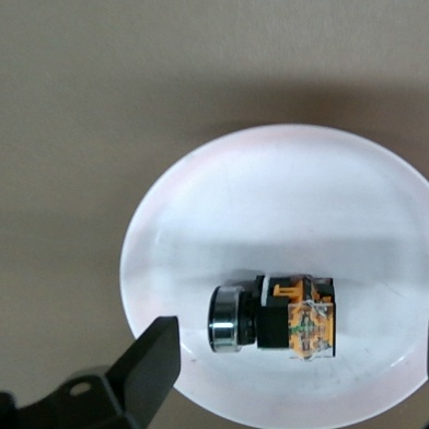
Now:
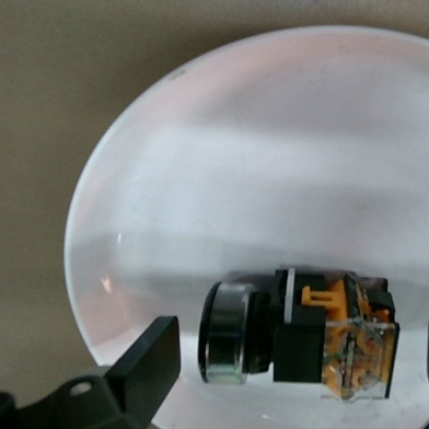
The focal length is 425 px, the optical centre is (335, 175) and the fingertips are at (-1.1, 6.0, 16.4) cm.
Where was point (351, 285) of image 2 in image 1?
[308, 283]
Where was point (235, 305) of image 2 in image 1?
[230, 300]
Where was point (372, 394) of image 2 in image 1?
[324, 354]
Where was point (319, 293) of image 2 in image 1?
[285, 289]
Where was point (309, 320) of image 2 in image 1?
[278, 304]
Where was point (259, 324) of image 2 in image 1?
[246, 310]
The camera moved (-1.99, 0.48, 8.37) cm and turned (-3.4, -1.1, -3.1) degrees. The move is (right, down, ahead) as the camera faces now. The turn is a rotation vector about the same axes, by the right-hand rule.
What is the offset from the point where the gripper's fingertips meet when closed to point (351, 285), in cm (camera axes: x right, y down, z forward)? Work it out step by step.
Match in image 1: (308, 283)
Lens distortion: small
Corrected for the turn = (308, 283) rotated by (3.4, 1.1, 3.1) degrees = (311, 255)
Shift in x = 311 − 351 = -40 px
Pixels from centre = 311 − 335 = -24 px
Depth = (focal length × move right − pixels from centre × move ahead) / shift = (425 × (-1.99) − (-24) × 8.37) / (-40) = (-845.75 − (-200.88)) / (-40) = -644.87 / (-40) = 16.1 cm
Right of the camera = (x − centre x) × depth / focal length = (351 − 335) × 16.1 / 425 = 0.6 cm
Down from the camera = (y − centre y) × depth / focal length = (285 − 175) × 16.1 / 425 = 4.2 cm
Offset = (right, down, depth) − fingertips = (0.6, 4.2, 16.1) − (-1.1, 6.0, 16.4) = (1.7, -1.8, -0.3) cm
Between the fingers? no
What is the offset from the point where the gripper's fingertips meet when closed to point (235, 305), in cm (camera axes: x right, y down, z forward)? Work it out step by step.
Match in image 1: (230, 300)
Lens distortion: small
Corrected for the turn = (230, 300) rotated by (3.4, 1.1, 3.1) degrees = (234, 267)
Shift in y = 267 − 305 = -38 px
Pixels from centre = 267 − 175 = 92 px
Depth = (focal length × move down − pixels from centre × move ahead) / shift = (425 × 0.48 − 92 × 8.37) / (-38) = (204 − 770.04) / (-38) = -566.04 / (-38) = 14.9 cm
Right of the camera = (x − centre x) × depth / focal length = (235 − 335) × 14.9 / 425 = -3.5 cm
Down from the camera = (y − centre y) × depth / focal length = (305 − 175) × 14.9 / 425 = 4.6 cm
Offset = (right, down, depth) − fingertips = (-3.5, 4.6, 14.9) − (-1.1, 6.0, 16.4) = (-2.4, -1.4, -1.5) cm
Between the fingers? maybe
